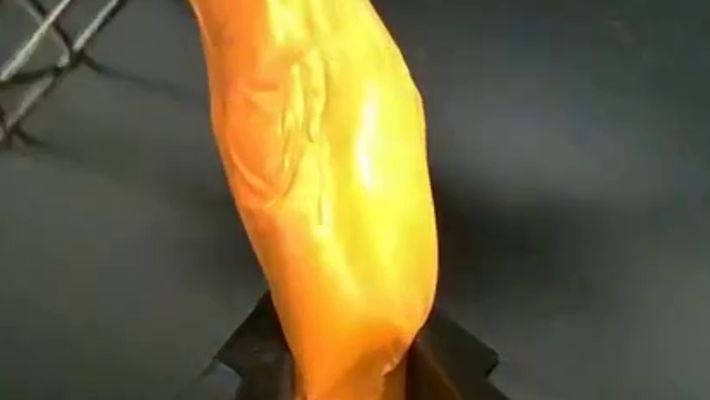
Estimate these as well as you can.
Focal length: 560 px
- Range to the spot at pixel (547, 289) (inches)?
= 5.8
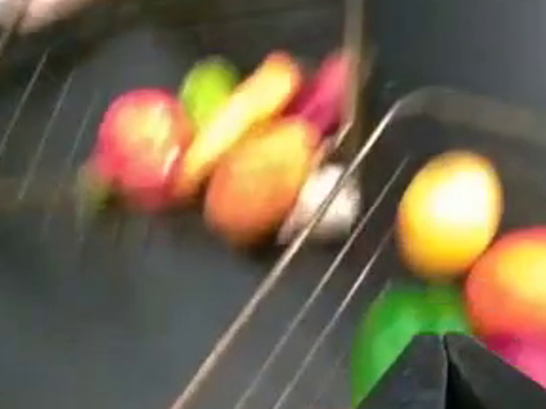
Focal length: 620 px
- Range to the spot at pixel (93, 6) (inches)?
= 31.5
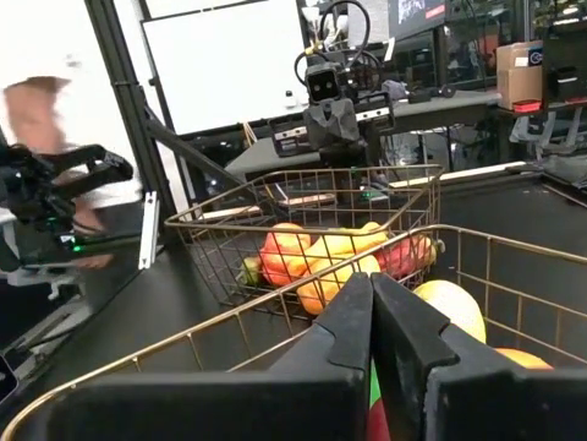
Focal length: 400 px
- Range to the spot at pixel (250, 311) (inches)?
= 19.2
